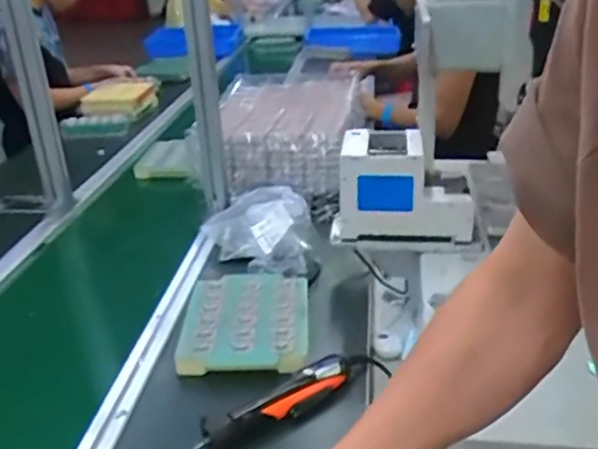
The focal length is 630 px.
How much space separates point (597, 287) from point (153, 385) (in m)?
0.62

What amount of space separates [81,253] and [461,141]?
1081 millimetres

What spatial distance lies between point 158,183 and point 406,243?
785 mm

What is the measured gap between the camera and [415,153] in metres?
0.92

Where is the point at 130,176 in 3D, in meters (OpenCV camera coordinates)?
(-0.412, -0.117, 1.529)

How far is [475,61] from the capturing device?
990 mm

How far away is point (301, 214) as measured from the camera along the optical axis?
108.1 centimetres

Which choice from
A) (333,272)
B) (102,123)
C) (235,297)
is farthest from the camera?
(102,123)

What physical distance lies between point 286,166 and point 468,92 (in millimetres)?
710

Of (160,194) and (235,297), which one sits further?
(160,194)

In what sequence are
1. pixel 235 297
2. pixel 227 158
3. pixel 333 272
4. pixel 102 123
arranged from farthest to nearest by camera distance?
1. pixel 102 123
2. pixel 227 158
3. pixel 333 272
4. pixel 235 297

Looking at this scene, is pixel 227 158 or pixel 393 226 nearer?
pixel 393 226

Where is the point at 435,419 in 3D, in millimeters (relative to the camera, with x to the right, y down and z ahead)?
(97, 139, 447)

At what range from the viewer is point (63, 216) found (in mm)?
1295

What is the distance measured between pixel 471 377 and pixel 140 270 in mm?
1086

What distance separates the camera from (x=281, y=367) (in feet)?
2.75

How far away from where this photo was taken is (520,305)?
440 mm

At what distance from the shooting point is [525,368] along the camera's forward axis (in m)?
0.45

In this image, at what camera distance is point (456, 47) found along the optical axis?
993 mm

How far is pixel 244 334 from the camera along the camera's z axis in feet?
2.86

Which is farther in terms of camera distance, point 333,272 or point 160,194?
point 160,194

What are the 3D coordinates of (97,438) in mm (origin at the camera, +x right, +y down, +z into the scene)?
(-240, 254, 744)

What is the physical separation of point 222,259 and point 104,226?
410 millimetres
